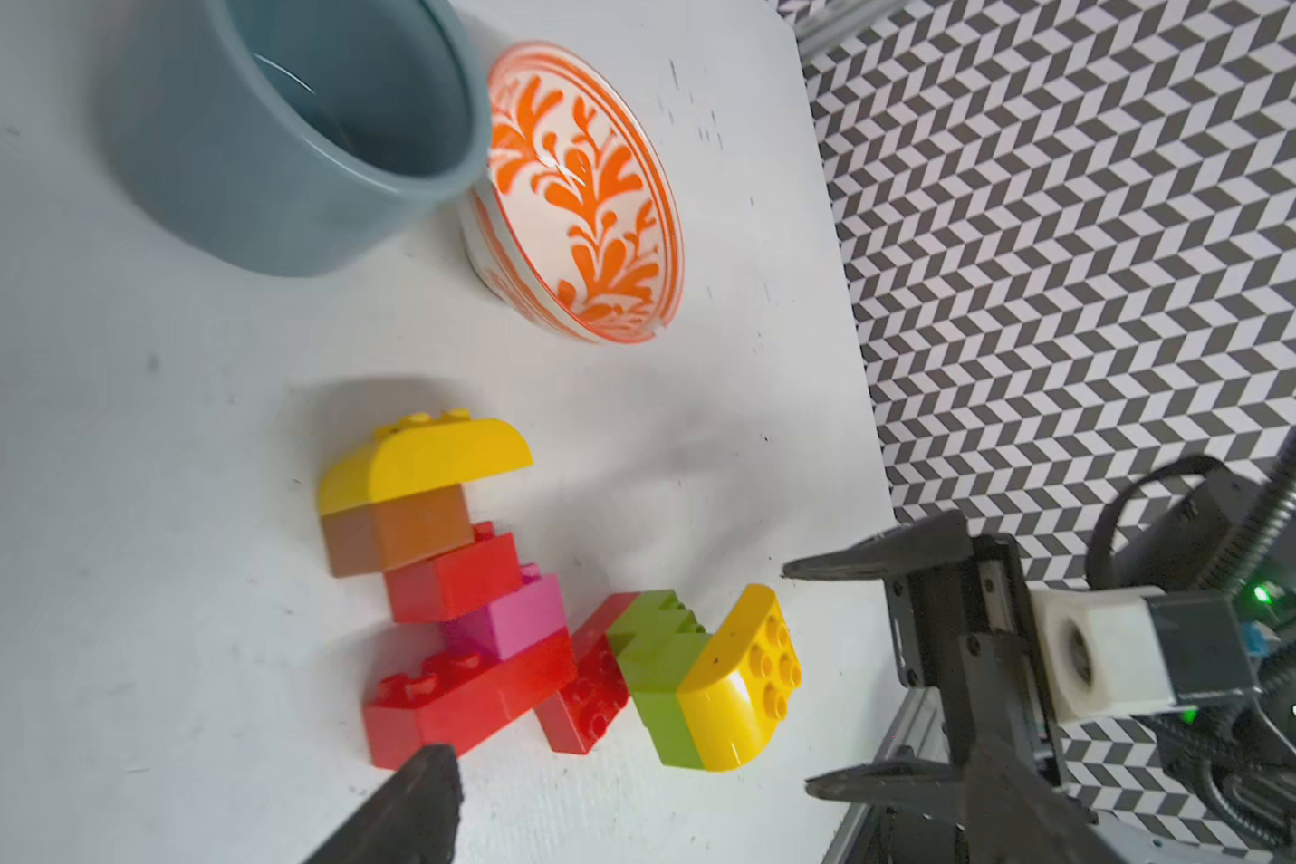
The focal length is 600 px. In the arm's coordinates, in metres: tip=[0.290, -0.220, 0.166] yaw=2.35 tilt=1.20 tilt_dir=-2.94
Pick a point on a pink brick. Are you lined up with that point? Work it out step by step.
Pink brick: pixel (523, 617)
Going straight down, the gripper lands at: (254, 734)
Offset right in the image: about 0.068 m
Offset up in the image: about 0.034 m
Image right, in the arm's axes = (cos(yaw), sin(yaw)) = (cos(2.35), sin(2.35)) = (-0.703, 0.711)
Image up, in the arm's axes = (-sin(yaw), cos(yaw)) = (-0.711, -0.703)
Move = offset right * image right + offset up * image up = 0.068 * (-0.703, 0.711) + 0.034 * (-0.711, -0.703) = (-0.072, 0.024) m
Target = tip + move = (0.290, -0.220) + (-0.072, 0.024) = (0.218, -0.196) m
Length of the move = sqrt((-0.072)^2 + 0.024^2) = 0.076 m
Lined up (within 0.02 m)? 0.076 >= 0.02, so no
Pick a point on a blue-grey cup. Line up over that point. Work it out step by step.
Blue-grey cup: pixel (269, 21)
Going straight down, the gripper lands at: (254, 734)
Offset right in the image: about -0.061 m, after correcting for the viewing angle (in raw pixels, the point is right of the landing spot)
Offset up in the image: about 0.173 m
Image right, in the arm's axes = (cos(yaw), sin(yaw)) = (cos(2.35), sin(2.35)) = (-0.703, 0.711)
Image up, in the arm's axes = (-sin(yaw), cos(yaw)) = (-0.711, -0.703)
Move = offset right * image right + offset up * image up = -0.061 * (-0.703, 0.711) + 0.173 * (-0.711, -0.703) = (-0.080, -0.165) m
Target = tip + move = (0.290, -0.220) + (-0.080, -0.165) = (0.210, -0.385) m
Length of the move = sqrt((-0.080)^2 + (-0.165)^2) = 0.183 m
Lined up before the move (within 0.02 m)? 0.183 >= 0.02, so no
